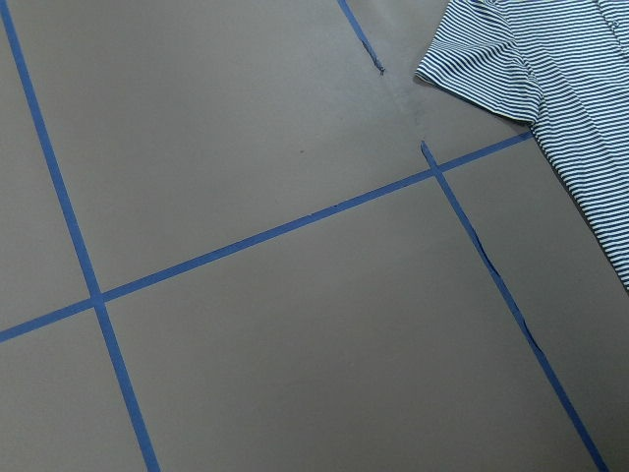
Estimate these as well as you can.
Which is the closer of the two, the spot at pixel (x=341, y=107) or the spot at pixel (x=190, y=284)?
the spot at pixel (x=190, y=284)
what is distance of the spot at pixel (x=91, y=113) to the camera
Report lengths in millimetres. Roughly is fine.
512 mm
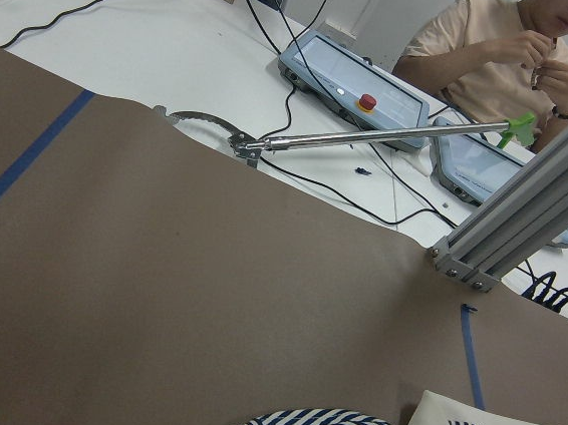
Which is the closer of the two, the spot at pixel (x=292, y=141) or the spot at pixel (x=482, y=237)?
the spot at pixel (x=482, y=237)
what is distance of the spot at pixel (x=225, y=112) to the camera
Report lengths in millimetres. Roughly is fine.
686 mm
